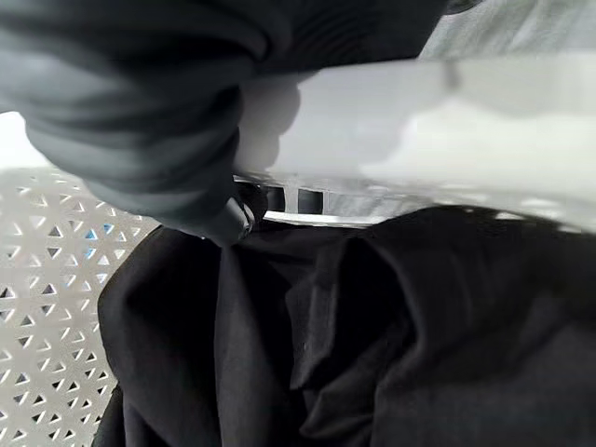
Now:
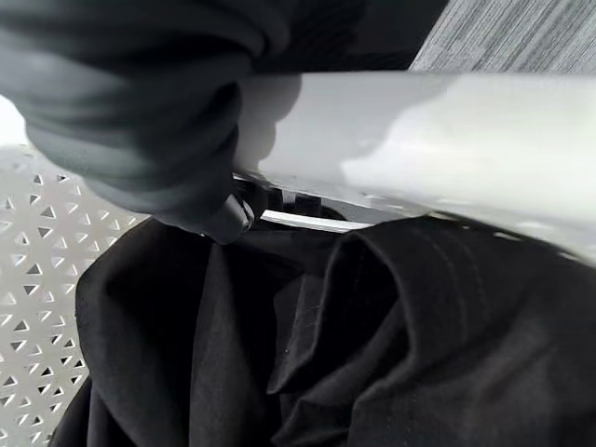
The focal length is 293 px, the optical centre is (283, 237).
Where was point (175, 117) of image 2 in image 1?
on the gripper
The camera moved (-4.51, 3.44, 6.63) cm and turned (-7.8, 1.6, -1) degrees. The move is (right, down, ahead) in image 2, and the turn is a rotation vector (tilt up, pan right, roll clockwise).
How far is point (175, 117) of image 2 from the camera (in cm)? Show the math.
In image 1: it moves with the camera, so can't triangulate
Estimated depth ≈ 5.4 cm
